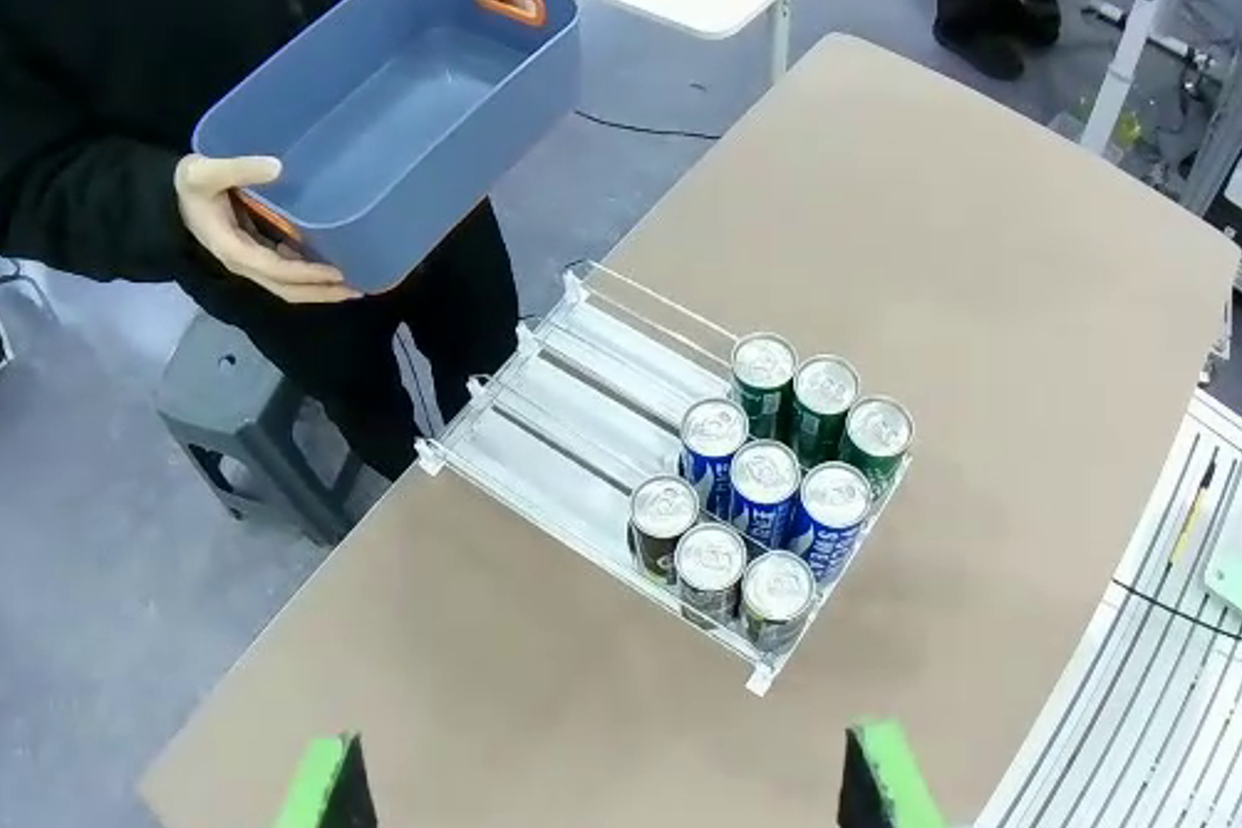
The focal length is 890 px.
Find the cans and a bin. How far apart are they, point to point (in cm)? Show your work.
Cans: pixel (767, 519), depth ≈ 65.6 cm
Bin: pixel (395, 110), depth ≈ 69.1 cm
Difference across the image ≈ 45.0 cm
Depth difference = 69.1 − 65.6 = 3.5 cm
Total distance = √(difference across the image² + depth difference²) = √(45.0² + 3.5²) = 45.1 cm
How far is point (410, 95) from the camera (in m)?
0.697
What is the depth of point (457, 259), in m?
1.038
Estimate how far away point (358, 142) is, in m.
0.680
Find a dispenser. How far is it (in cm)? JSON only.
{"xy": [551, 392], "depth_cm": 84.8}
